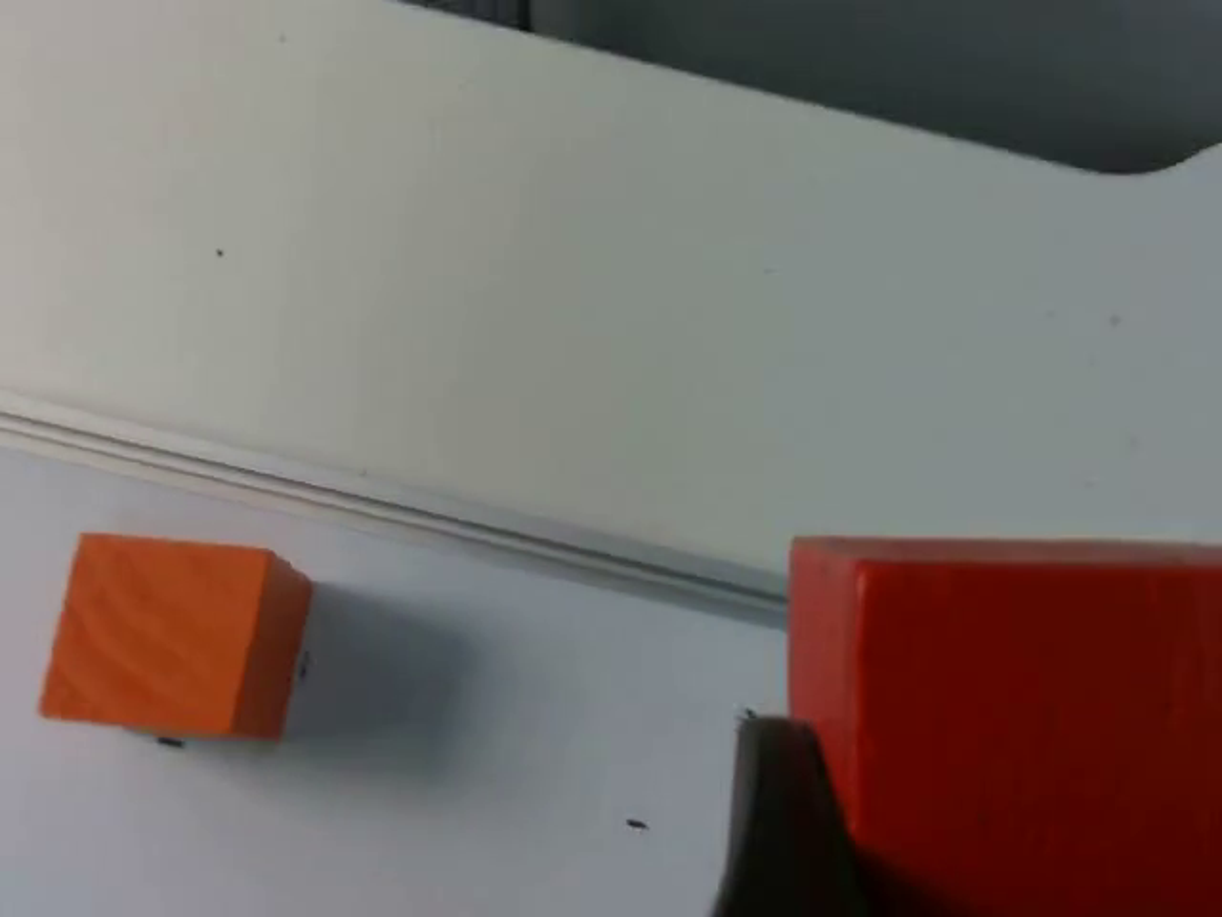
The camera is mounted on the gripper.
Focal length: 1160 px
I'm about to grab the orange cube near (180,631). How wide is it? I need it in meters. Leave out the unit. 0.063
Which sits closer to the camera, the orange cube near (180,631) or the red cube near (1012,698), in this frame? red cube
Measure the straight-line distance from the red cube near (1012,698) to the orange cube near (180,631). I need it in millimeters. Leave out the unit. 245
